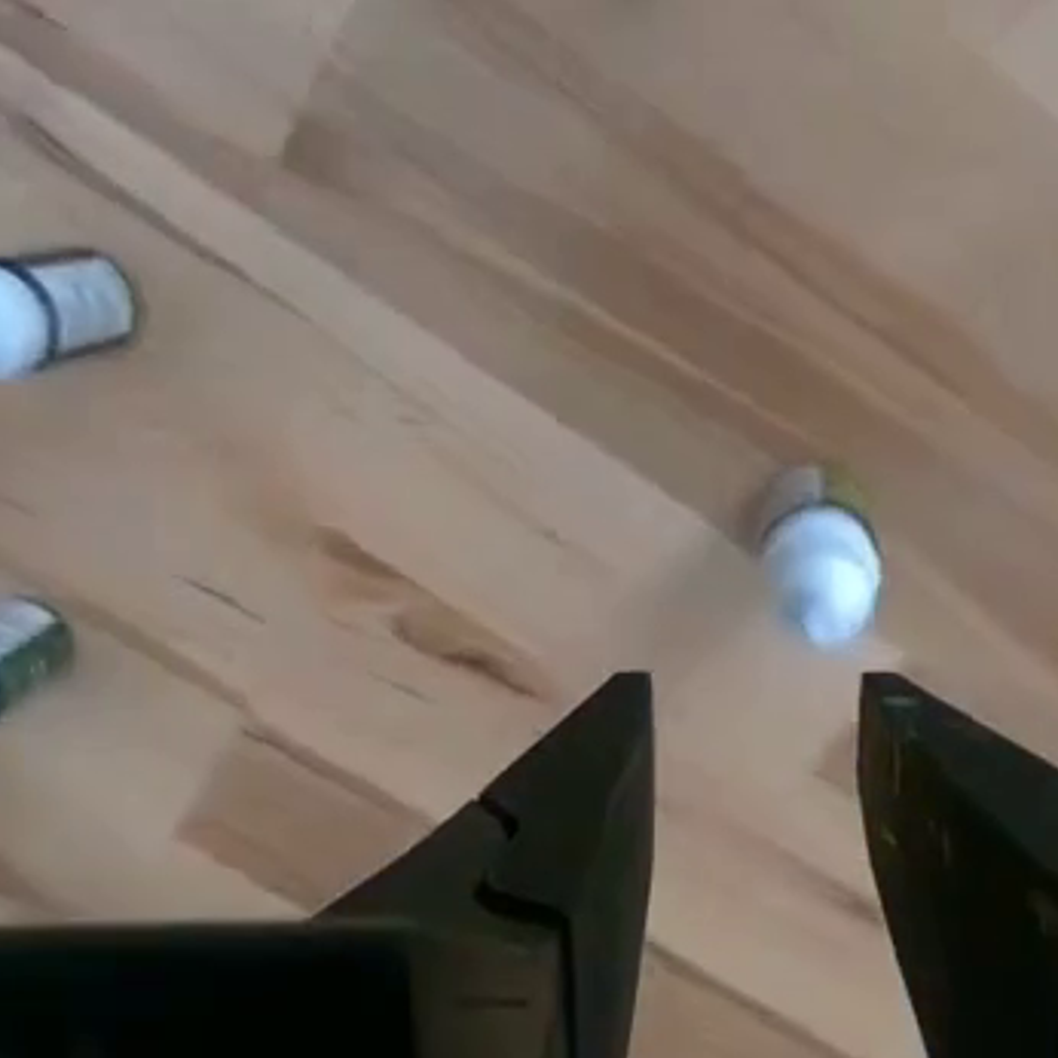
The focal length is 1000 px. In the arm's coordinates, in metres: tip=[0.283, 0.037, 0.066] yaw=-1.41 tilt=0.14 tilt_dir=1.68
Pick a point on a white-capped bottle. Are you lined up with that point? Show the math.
White-capped bottle: at (821, 548)
Spot straight below the gripper: (777, 569)
Error right in the image ~ 0.007 m
Error up in the image ~ 0.003 m
Image right, in the arm's axes = (cos(yaw), sin(yaw)) = (cos(-1.41), sin(-1.41)) = (0.160, -0.987)
Image up, in the arm's axes = (-sin(yaw), cos(yaw)) = (0.987, 0.160)
Move = error right * image right + error up * image up = 0.007 * (0.160, -0.987) + 0.003 * (0.987, 0.160) = (0.004, -0.006) m
Target = tip + move = (0.283, 0.037) + (0.004, -0.006) = (0.287, 0.031) m
Distance to move = sqrt(0.004**2 + (-0.006)**2) = 0.007 m
Lined up (within 0.02 m)? 0.007 < 0.02, so yes
